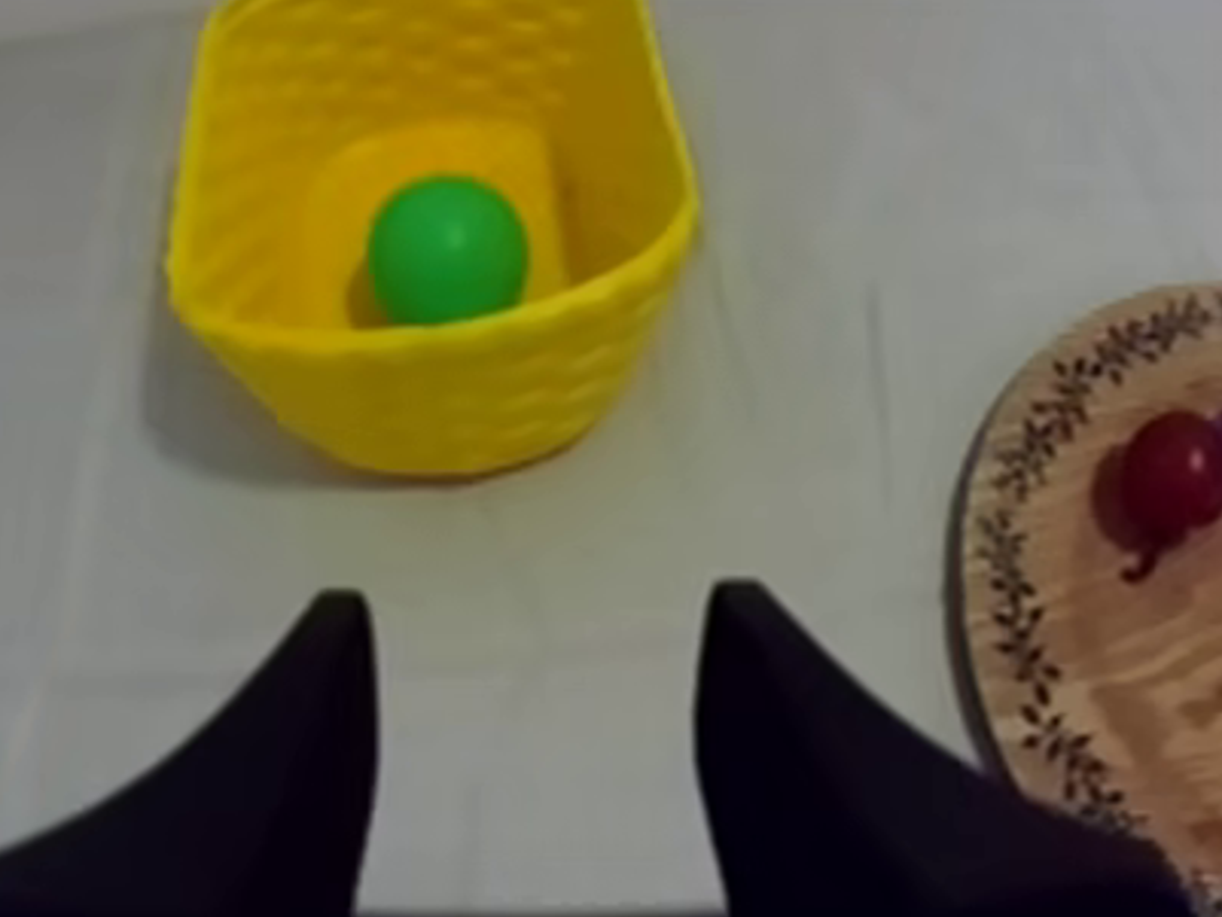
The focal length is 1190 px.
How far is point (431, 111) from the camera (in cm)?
57.4
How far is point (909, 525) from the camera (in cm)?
46.0
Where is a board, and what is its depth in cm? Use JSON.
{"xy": [1159, 705], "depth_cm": 39.7}
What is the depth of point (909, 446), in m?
0.480
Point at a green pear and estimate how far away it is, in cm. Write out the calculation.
Location: (452, 248)
Edges: (365, 255), (526, 240)
Size in the image = sqrt((526 - 365)^2 + (255 - 240)^2) = 162 px
Real size ≈ 6.6 cm
Depth = focal length * real size / size in the image = 1190 * 6.6 / 162 = 48.5 cm
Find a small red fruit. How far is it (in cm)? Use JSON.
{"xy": [1174, 470], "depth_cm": 40.2}
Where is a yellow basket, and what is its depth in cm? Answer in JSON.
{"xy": [412, 397], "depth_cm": 41.9}
